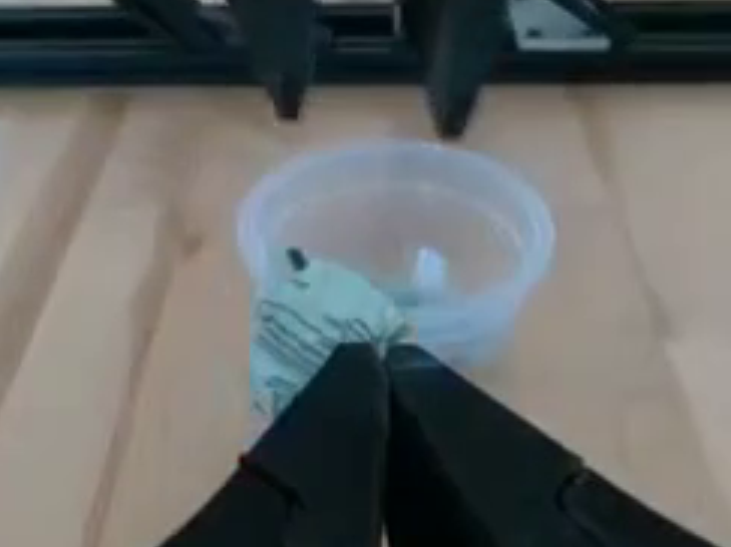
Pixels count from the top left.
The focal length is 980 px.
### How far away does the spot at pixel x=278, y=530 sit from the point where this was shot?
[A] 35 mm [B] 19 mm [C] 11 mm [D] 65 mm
D

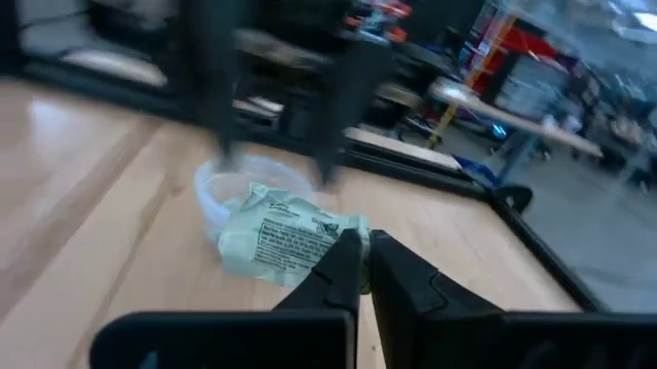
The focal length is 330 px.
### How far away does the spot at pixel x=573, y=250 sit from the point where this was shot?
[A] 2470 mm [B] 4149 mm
A

